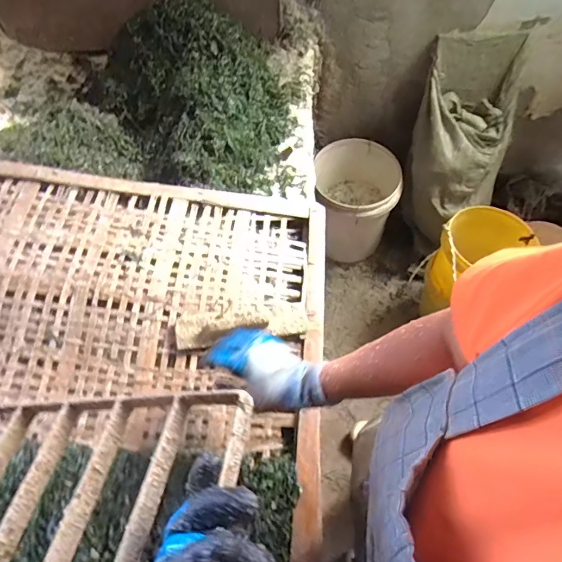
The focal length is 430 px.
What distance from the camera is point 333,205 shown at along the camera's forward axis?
1376 millimetres

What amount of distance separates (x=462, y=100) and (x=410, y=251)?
55.4 cm

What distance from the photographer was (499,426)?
0.218 metres

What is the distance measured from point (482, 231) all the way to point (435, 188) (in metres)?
0.222

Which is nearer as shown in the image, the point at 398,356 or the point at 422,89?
the point at 398,356

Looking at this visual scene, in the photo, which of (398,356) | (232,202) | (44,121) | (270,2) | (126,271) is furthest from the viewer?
(270,2)

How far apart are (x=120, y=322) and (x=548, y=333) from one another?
0.657m

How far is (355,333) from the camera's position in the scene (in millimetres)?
1572

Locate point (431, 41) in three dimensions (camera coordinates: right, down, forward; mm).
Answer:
(452, -716, 1266)

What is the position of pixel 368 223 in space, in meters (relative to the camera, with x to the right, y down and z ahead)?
(0.294, -0.192, 1.405)

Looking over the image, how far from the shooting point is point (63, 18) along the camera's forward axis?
1.219 metres

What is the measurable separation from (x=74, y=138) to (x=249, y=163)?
39.8 cm

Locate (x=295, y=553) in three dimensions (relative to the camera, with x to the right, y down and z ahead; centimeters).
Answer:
(2.1, 36.7, 56.3)

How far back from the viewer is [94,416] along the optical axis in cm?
67.2

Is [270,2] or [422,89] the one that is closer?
[270,2]

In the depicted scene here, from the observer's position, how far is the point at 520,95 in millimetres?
1451

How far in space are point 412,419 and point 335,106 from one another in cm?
133.7

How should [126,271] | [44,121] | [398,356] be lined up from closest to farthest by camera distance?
[398,356] < [126,271] < [44,121]

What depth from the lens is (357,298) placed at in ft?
5.262

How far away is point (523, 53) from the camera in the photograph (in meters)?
1.310

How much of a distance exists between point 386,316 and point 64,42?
1.321m

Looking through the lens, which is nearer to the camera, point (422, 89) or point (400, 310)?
point (422, 89)

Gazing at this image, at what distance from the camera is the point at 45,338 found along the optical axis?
28.04 inches
